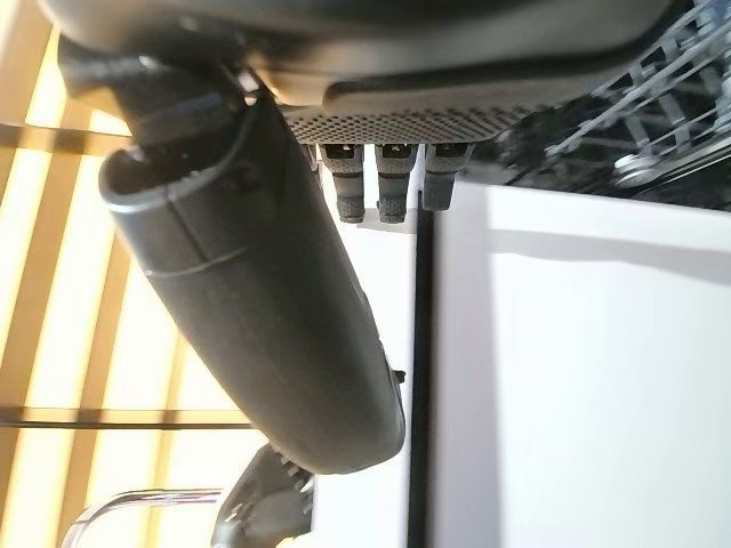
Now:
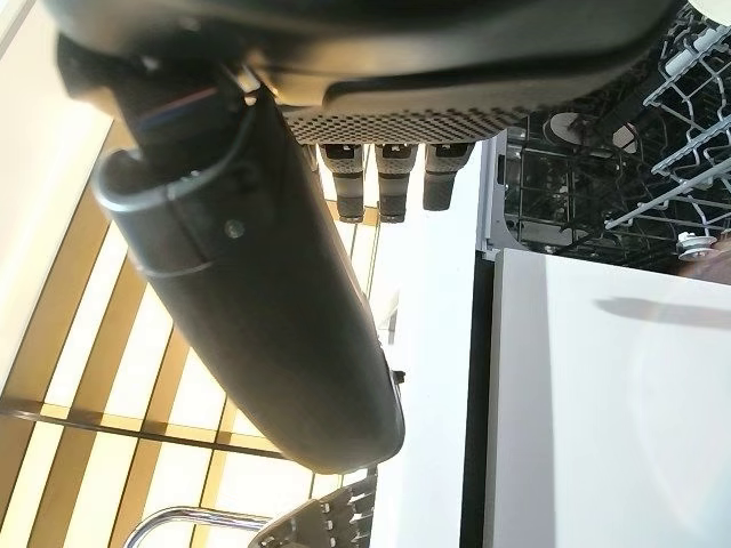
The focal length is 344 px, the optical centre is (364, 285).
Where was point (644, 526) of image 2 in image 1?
[593, 453]
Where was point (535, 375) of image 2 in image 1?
[481, 314]
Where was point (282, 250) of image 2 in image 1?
on the gripper
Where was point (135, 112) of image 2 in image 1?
on the gripper
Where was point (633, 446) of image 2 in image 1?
[579, 376]
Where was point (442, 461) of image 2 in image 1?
hidden
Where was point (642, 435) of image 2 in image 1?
[587, 364]
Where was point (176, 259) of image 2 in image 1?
on the gripper
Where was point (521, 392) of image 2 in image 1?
[468, 333]
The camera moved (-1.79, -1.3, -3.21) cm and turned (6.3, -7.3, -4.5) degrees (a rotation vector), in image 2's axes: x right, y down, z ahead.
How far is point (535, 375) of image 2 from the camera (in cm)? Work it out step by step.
In image 1: (481, 314)
Lens distortion: small
With the camera's turn undone = (481, 314) rotated by (-6.3, 7.3, 4.5) degrees = (531, 367)
Shift in y = 367 − 375 = -8 px, too small to triangulate
Depth ≈ 24.0 cm
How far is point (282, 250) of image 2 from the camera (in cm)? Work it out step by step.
In image 1: it moves with the camera, so can't triangulate
Depth ≈ 5.6 cm
